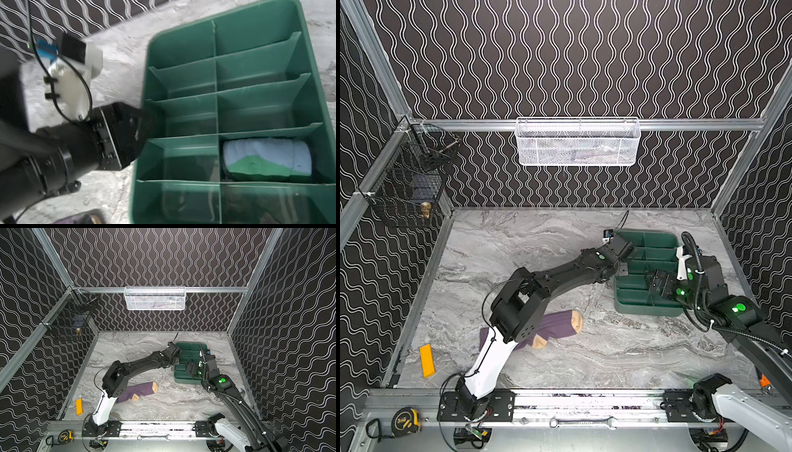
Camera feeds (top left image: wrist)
The estimated width of the rolled blue-green sock at (267, 159) is 44 mm.
The camera is separated from the rolled blue-green sock at (267, 159) by 204 mm.
